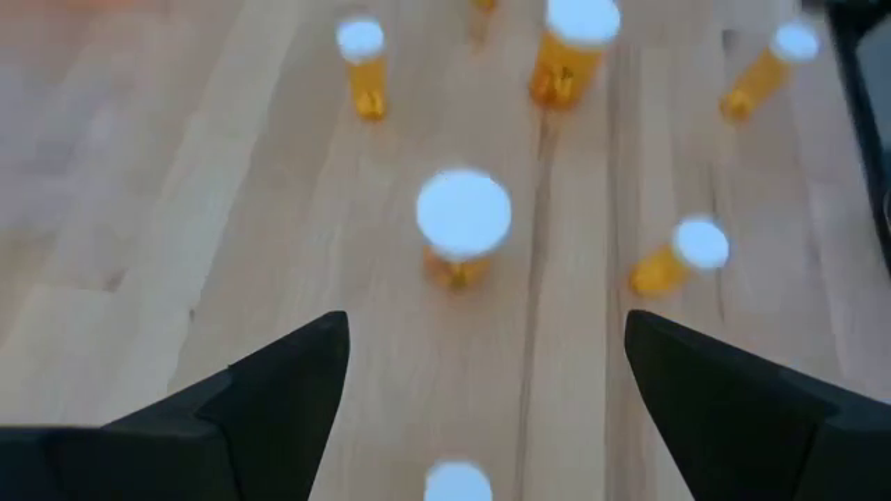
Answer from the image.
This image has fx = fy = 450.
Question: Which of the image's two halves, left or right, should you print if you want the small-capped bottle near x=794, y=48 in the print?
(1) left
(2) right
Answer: 2

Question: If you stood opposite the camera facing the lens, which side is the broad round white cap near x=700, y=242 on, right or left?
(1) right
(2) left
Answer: 2

